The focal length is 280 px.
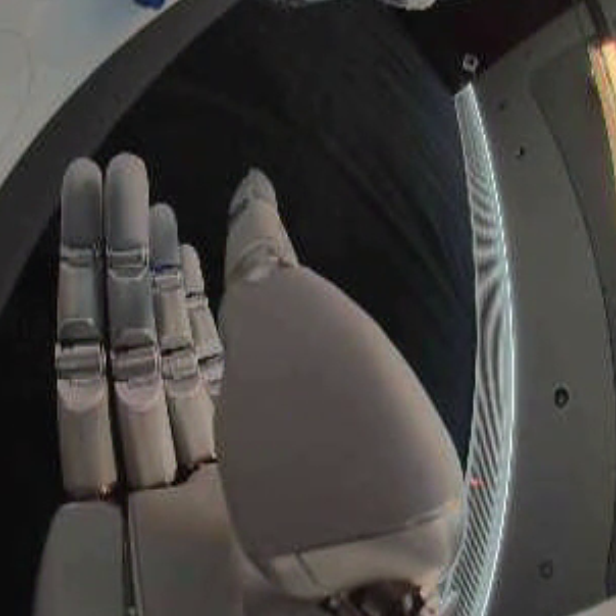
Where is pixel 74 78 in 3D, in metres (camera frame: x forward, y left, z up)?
(0.119, 0.160, 0.131)

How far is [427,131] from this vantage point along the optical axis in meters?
1.328

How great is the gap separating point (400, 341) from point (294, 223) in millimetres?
450

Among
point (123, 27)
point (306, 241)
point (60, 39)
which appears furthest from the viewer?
point (306, 241)

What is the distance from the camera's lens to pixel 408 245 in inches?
37.94

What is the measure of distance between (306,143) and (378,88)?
0.642 m

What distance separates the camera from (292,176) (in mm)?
673

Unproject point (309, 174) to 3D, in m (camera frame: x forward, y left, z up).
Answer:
(0.711, -0.008, 0.289)

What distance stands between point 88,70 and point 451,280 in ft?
4.283

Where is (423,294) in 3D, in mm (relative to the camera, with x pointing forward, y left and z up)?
(970, -424, 37)

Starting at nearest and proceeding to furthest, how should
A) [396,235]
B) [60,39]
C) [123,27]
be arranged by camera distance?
[60,39] → [123,27] → [396,235]

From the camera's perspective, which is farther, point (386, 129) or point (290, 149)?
point (386, 129)

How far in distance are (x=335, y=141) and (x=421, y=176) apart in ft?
1.799

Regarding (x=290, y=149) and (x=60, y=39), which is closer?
(x=60, y=39)

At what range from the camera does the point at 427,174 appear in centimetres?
119.2

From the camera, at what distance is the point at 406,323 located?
0.880 metres

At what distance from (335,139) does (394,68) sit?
87.8cm

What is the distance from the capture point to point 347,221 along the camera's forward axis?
774mm

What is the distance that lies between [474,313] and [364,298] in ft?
2.845

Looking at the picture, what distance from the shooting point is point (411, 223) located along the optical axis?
100.3 cm

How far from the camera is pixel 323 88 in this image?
828 millimetres

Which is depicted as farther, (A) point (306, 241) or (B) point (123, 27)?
(A) point (306, 241)

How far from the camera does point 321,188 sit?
28.82 inches
